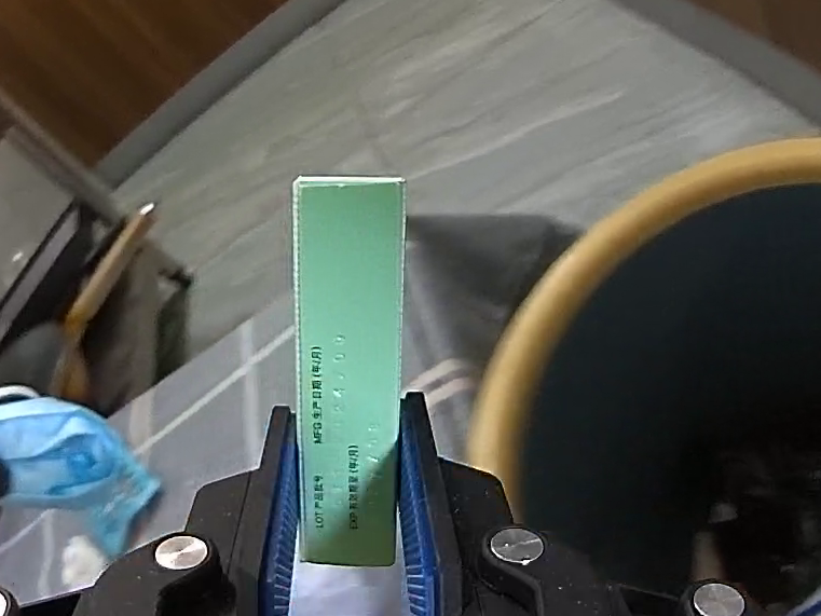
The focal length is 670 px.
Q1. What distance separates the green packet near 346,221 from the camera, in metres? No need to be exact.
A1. 0.10

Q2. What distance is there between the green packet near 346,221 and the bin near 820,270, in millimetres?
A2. 291

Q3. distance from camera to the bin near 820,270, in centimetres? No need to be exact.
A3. 27

